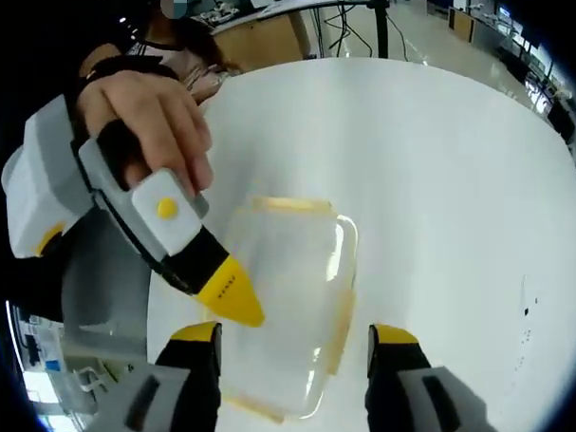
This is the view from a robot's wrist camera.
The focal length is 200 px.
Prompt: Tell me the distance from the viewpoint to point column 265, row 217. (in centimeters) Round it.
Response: 24 cm.

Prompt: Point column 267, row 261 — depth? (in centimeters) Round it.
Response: 22 cm.

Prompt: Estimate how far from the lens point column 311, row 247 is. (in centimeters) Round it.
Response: 21 cm.

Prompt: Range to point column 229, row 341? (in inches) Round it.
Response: 8 in.

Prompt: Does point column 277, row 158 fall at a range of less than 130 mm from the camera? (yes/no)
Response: No.

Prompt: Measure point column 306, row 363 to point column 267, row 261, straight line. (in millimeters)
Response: 125 mm.

